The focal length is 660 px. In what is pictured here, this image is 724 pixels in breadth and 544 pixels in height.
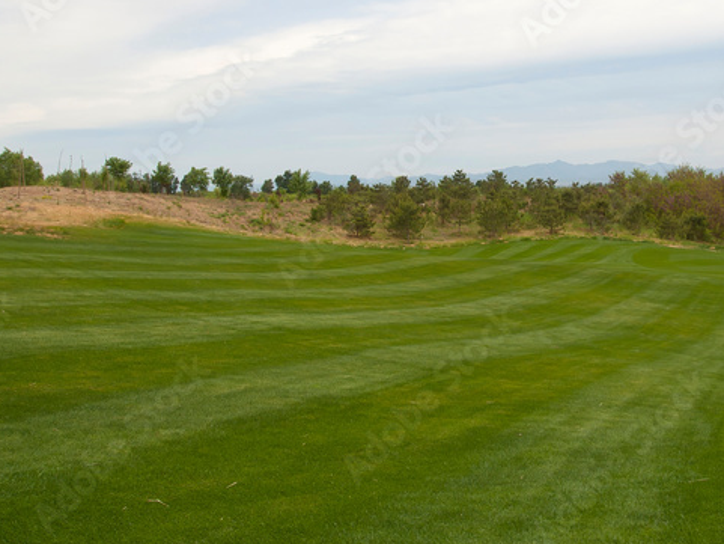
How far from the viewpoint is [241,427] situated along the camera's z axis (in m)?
8.55

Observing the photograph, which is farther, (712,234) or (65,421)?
(712,234)

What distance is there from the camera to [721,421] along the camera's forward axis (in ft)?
29.6

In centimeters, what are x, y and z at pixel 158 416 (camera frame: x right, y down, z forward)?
(-229, 168, 883)

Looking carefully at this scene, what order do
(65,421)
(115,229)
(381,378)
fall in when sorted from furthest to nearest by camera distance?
(115,229) > (381,378) > (65,421)

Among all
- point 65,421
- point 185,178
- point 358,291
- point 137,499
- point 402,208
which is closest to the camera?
point 137,499

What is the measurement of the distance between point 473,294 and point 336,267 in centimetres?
596

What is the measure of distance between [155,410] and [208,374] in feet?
5.47

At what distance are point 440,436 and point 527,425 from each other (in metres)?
1.32

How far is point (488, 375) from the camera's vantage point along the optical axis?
1166 cm

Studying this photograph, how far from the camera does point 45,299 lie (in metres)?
15.1

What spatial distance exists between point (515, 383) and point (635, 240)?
4104cm

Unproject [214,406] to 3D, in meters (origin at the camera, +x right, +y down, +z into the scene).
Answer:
(-1.76, 1.67, 9.26)

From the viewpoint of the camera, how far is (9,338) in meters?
11.8

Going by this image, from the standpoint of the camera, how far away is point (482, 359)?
12.9 metres

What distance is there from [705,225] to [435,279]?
41.1m

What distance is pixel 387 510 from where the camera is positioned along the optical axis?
6396mm

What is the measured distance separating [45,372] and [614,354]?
1053cm

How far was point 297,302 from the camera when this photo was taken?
1759 centimetres

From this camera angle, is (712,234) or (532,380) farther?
(712,234)

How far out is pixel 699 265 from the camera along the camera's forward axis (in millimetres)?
33983

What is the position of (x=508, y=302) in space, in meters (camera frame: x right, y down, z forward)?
(4.72, 0.97, 20.60)

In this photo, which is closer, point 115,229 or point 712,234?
point 115,229
